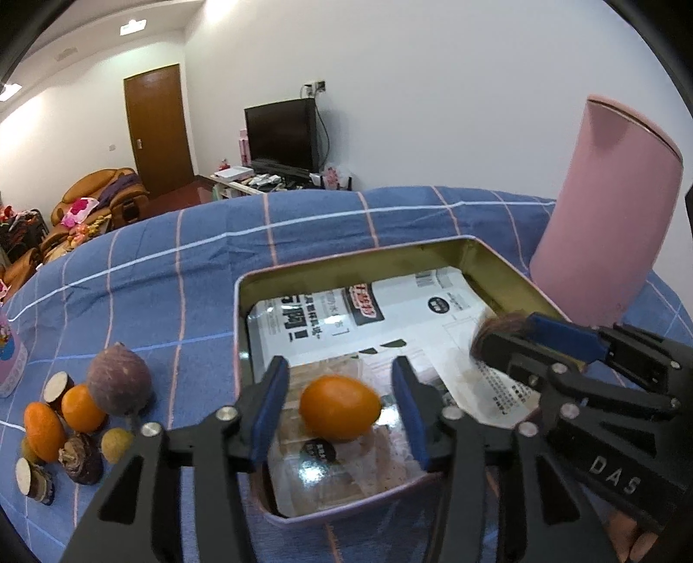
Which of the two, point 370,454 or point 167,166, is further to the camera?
point 167,166

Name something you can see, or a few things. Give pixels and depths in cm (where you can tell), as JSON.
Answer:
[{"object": "metal tin", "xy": [243, 329]}, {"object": "blue cloth", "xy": [173, 269], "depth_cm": 20.4}, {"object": "orange fruit", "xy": [340, 407], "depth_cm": 11.5}, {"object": "dark television", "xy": [282, 134], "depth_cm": 139.1}, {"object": "tall pink jug", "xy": [607, 208]}, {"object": "brown wooden door", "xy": [158, 126], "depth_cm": 260.8}]

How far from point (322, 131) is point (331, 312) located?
4.833 feet

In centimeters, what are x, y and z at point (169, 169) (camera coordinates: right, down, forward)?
(-259.8, -193.6, 311.0)

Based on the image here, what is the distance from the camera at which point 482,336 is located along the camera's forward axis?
4.74 inches

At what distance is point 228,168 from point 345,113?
1.27 metres

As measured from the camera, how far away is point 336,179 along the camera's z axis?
1.30 m

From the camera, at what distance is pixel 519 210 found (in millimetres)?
259

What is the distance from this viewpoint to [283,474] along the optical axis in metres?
0.11

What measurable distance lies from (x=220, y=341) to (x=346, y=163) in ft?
4.58

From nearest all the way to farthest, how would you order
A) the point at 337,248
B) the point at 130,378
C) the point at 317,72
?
the point at 130,378 < the point at 337,248 < the point at 317,72

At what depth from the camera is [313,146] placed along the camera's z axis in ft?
4.21

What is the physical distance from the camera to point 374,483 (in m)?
0.11

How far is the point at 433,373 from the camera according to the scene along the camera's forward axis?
160 millimetres

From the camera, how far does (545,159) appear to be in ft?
2.03

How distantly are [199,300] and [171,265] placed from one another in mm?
45

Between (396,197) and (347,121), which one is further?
(347,121)

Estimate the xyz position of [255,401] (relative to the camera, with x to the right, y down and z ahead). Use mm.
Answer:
(-29, 37, 84)
